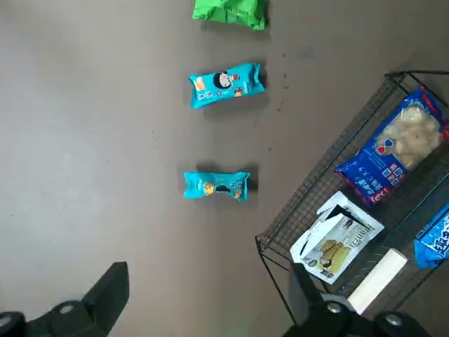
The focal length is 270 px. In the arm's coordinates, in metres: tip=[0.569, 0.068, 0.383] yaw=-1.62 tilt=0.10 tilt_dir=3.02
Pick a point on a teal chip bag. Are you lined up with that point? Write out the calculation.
Teal chip bag: pixel (203, 184)
Going straight down, the gripper lands at: (222, 156)
Gap right in the image ~ -0.034 m
Gap up in the image ~ -0.044 m
Image right, in the arm's axes = (cos(yaw), sin(yaw)) = (cos(-1.62), sin(-1.62)) = (-0.049, -0.999)
Image up, in the arm's axes = (-sin(yaw), cos(yaw)) = (0.999, -0.049)
Move = gap right * image right + gap up * image up = -0.034 * (-0.049, -0.999) + (-0.044) * (0.999, -0.049) = (-0.042, 0.036) m
Target = tip + move = (0.569, 0.068) + (-0.042, 0.036) = (0.527, 0.104) m
Distance to move = sqrt((-0.042)**2 + 0.036**2) = 0.055 m
Lined up (within 0.02 m)? 0.055 >= 0.02, so no
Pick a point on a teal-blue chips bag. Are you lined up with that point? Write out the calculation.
Teal-blue chips bag: pixel (239, 81)
Going straight down, the gripper lands at: (222, 156)
Gap right in the image ~ 0.030 m
Gap up in the image ~ 0.135 m
Image right, in the arm's axes = (cos(yaw), sin(yaw)) = (cos(-1.62), sin(-1.62)) = (-0.049, -0.999)
Image up, in the arm's axes = (-sin(yaw), cos(yaw)) = (0.999, -0.049)
Move = gap right * image right + gap up * image up = 0.030 * (-0.049, -0.999) + 0.135 * (0.999, -0.049) = (0.133, -0.037) m
Target = tip + move = (0.569, 0.068) + (0.133, -0.037) = (0.702, 0.031) m
Distance to move = sqrt(0.133**2 + (-0.037)**2) = 0.138 m
Lined up (within 0.02 m)? 0.138 >= 0.02, so no
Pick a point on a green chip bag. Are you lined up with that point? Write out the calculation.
Green chip bag: pixel (243, 12)
Going straight down, the gripper lands at: (222, 156)
Gap right in the image ~ 0.037 m
Gap up in the image ~ 0.241 m
Image right, in the arm's axes = (cos(yaw), sin(yaw)) = (cos(-1.62), sin(-1.62)) = (-0.049, -0.999)
Image up, in the arm's axes = (-sin(yaw), cos(yaw)) = (0.999, -0.049)
Move = gap right * image right + gap up * image up = 0.037 * (-0.049, -0.999) + 0.241 * (0.999, -0.049) = (0.239, -0.049) m
Target = tip + move = (0.569, 0.068) + (0.239, -0.049) = (0.808, 0.019) m
Distance to move = sqrt(0.239**2 + (-0.049)**2) = 0.244 m
Lined up (within 0.02 m)? 0.244 >= 0.02, so no
